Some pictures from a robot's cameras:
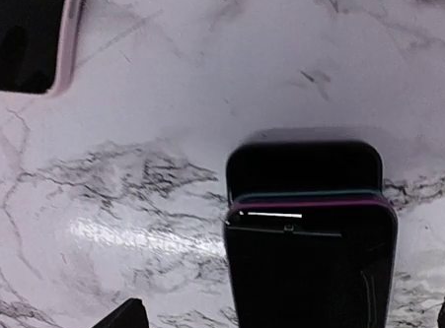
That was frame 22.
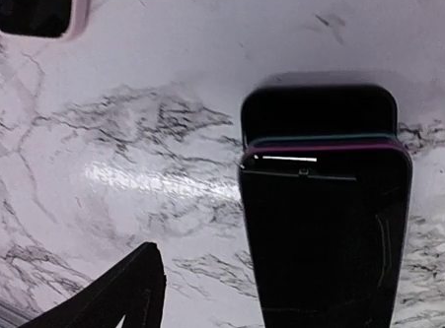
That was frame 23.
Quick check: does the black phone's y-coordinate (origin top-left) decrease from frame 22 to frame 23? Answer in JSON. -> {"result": "yes"}
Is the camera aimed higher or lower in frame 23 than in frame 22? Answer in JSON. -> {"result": "lower"}
